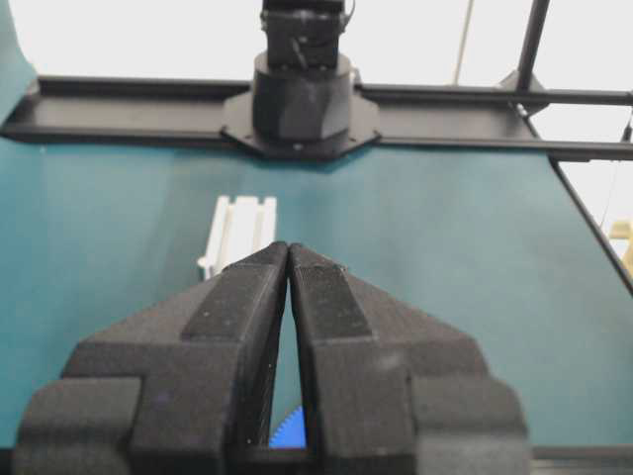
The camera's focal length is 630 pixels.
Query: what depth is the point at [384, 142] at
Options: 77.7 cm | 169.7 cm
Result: 77.7 cm
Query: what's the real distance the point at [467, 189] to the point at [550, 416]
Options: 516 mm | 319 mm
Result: 319 mm
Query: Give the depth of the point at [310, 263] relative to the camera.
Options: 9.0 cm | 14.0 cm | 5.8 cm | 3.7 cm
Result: 14.0 cm
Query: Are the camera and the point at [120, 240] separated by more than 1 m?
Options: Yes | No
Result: No
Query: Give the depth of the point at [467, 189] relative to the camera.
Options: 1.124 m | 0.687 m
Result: 0.687 m
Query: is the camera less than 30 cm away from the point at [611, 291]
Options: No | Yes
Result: No
